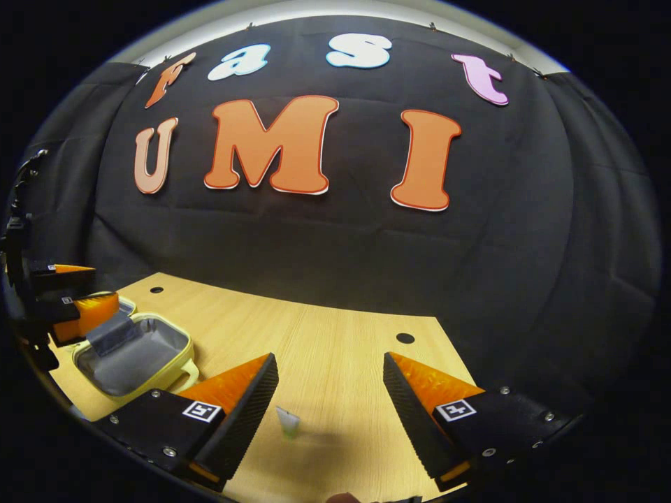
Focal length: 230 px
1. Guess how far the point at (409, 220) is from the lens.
56.0 centimetres or so.
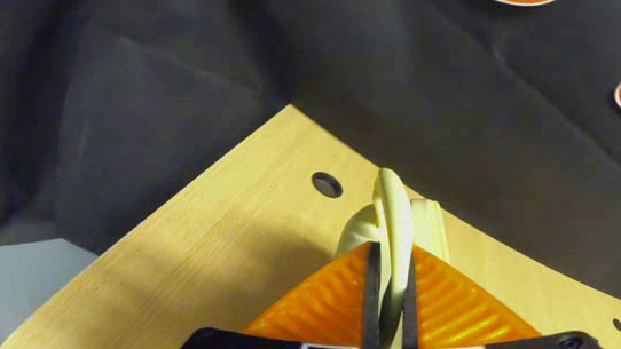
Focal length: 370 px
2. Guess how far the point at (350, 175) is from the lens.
65.4 centimetres or so.
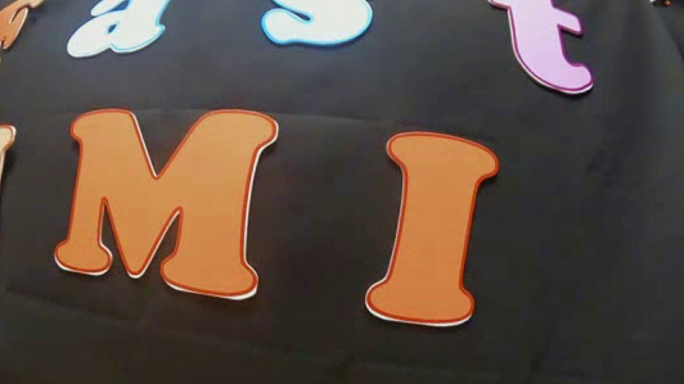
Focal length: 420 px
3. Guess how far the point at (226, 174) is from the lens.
59.3 centimetres or so.
